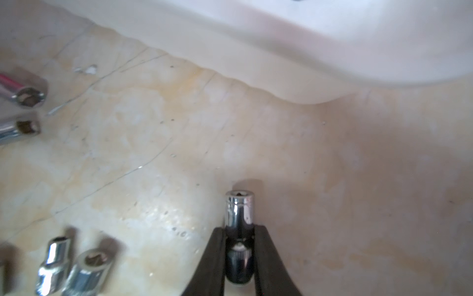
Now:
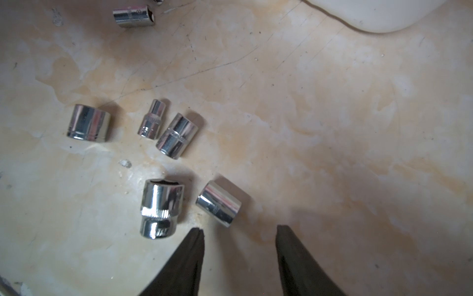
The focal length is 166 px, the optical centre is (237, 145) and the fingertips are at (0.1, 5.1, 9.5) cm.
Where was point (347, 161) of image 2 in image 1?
[296, 261]
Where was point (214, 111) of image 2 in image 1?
[132, 230]
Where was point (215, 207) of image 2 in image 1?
out of view
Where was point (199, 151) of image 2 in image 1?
[123, 282]
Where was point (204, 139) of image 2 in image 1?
[126, 267]
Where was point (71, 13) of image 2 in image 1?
out of view
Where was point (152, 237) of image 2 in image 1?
out of view
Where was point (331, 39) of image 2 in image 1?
[260, 113]
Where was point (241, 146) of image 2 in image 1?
[171, 267]
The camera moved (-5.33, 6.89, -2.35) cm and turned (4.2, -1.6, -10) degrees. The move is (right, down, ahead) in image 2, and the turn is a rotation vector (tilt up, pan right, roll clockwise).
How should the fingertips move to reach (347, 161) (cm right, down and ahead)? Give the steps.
Match in image 1: (296, 261)
Lens distortion: small
Without the rotation = (296, 261) rotated by (-4.2, 1.6, 10) degrees = (281, 291)
Shift in y = 291 − 161 = 130 px
Pixels from centre = 291 − 145 = 146 px
Depth = (focal length × move down − pixels from centre × move ahead) ÷ shift = (166 × 6.89 − 146 × (-2.35)) ÷ 130 = (1143.74 − (-343.1)) ÷ 130 = 1486.84 ÷ 130 = 11.4 cm
Right of the camera = (x − centre x) × depth ÷ focal length = (347 − 237) × 11.4 ÷ 166 = 7.6 cm
Down from the camera = (y − centre y) × depth ÷ focal length = (161 − 145) × 11.4 ÷ 166 = 1.1 cm
From the fingertips = (right, down, depth) − fingertips = (7.6, 1.1, 11.4) − (0.1, 5.1, 9.5) = (7.5, -4.0, 1.9) cm
If I closed now, would that point be between the fingertips? no
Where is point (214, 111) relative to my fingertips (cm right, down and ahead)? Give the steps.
Match in image 1: (132, 230)
Lens distortion: small
Without the rotation = (132, 230) rotated by (-4.2, 1.6, 10) degrees = (120, 224)
Shift in y = 224 − 111 = 113 px
Pixels from centre = 224 − 145 = 79 px
Depth = (focal length × move down − pixels from centre × move ahead) ÷ shift = (166 × 6.89 − 79 × (-2.35)) ÷ 113 = (1143.74 − (-185.65)) ÷ 113 = 1329.39 ÷ 113 = 11.8 cm
Right of the camera = (x − centre x) × depth ÷ focal length = (214 − 237) × 11.8 ÷ 166 = -1.6 cm
Down from the camera = (y − centre y) × depth ÷ focal length = (111 − 145) × 11.8 ÷ 166 = -2.4 cm
From the fingertips = (right, down, depth) − fingertips = (-1.6, -2.4, 11.8) − (0.1, 5.1, 9.5) = (-1.7, -7.5, 2.3) cm
If I closed now, would that point be between the fingertips? no
